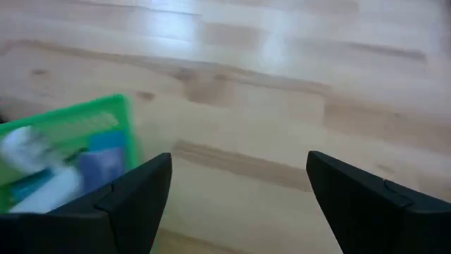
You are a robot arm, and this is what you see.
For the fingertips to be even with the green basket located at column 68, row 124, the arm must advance 2.7 in.
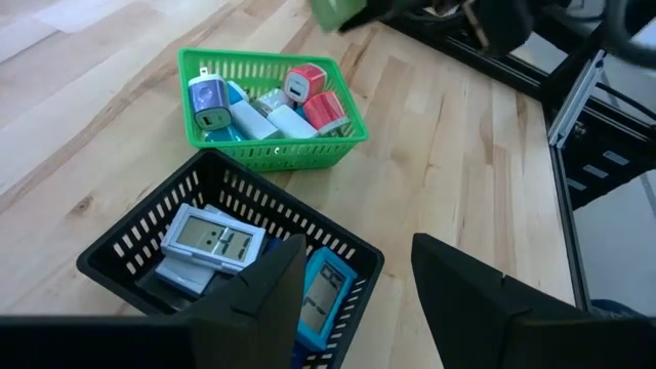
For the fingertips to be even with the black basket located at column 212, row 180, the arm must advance 5.8 in.
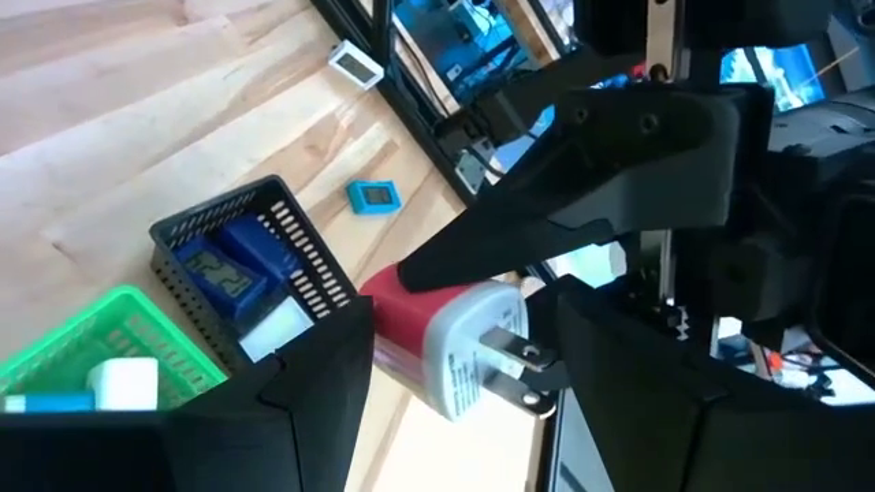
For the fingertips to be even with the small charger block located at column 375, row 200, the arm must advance 15.3 in.
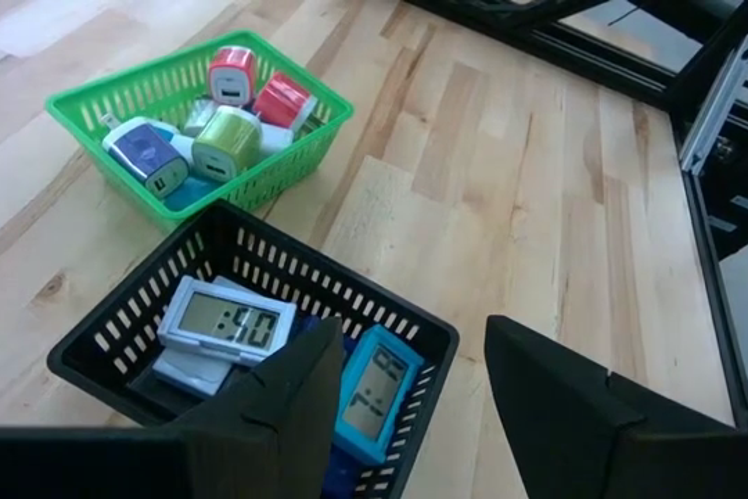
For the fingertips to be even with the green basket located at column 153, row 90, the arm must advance 8.7 in.
